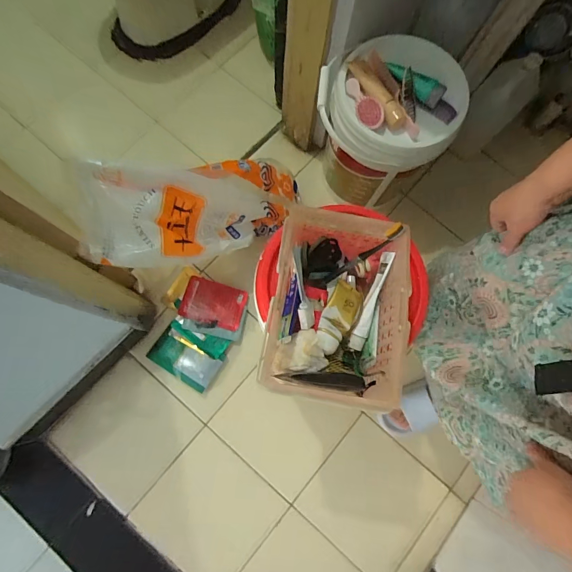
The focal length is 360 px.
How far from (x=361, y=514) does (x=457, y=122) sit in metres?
0.986

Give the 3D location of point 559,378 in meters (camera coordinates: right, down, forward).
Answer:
(0.268, 0.091, 0.358)

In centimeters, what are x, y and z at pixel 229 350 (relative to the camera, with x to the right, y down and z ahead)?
(-15.8, 17.9, 101.5)

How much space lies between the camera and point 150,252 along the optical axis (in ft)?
2.612

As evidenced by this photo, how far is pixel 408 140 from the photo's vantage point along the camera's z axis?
80.3cm

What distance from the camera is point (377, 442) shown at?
100.2 cm

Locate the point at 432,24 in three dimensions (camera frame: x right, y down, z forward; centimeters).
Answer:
(42.8, -76.6, 106.8)

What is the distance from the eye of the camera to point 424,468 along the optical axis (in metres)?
0.990

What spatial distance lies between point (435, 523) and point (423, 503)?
5.4cm

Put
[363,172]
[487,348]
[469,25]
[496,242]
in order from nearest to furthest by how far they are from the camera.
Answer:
[496,242] < [487,348] < [363,172] < [469,25]

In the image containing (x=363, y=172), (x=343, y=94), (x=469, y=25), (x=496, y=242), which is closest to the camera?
(x=496, y=242)

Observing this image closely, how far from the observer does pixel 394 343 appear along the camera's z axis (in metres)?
0.479

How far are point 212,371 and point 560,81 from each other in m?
1.359

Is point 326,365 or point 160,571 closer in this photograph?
point 326,365

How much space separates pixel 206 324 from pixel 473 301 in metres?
0.677

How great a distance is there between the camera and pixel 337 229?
561 mm

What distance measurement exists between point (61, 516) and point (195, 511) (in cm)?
33.1

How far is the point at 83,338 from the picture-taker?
88.9 cm

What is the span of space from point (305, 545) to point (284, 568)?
2.94 inches

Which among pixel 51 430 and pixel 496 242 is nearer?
pixel 496 242

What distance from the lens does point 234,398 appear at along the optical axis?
39.34 inches

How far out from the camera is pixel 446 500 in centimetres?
97.0

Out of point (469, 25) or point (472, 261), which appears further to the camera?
point (469, 25)
